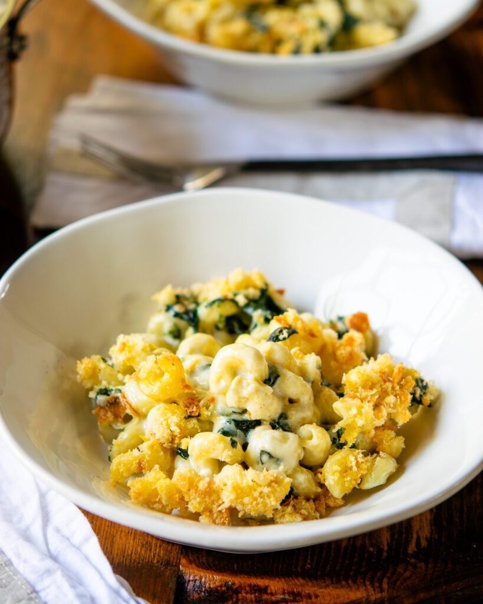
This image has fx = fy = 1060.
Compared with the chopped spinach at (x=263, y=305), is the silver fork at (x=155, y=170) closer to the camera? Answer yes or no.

No

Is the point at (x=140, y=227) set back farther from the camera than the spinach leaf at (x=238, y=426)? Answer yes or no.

Yes

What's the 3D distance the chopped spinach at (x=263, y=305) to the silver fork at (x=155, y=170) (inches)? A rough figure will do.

Roughly 8 inches in a straight line.

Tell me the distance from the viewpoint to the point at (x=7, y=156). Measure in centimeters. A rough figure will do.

I'd estimate 67 centimeters.

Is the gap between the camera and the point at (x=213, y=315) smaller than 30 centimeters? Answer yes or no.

No

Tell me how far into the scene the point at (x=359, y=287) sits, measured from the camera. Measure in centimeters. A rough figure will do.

Close to 51 centimeters.

